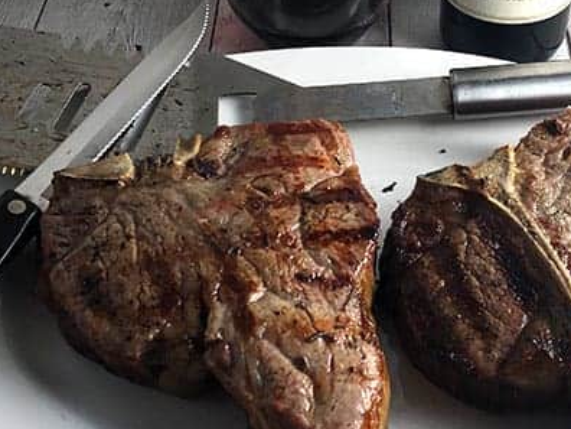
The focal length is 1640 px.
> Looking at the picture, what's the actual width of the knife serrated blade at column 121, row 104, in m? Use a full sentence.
The knife serrated blade at column 121, row 104 is approximately 0.017 m in width.
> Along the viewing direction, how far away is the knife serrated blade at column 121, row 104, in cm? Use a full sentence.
From the viewpoint of this photo, the knife serrated blade at column 121, row 104 is 77.9 cm away.
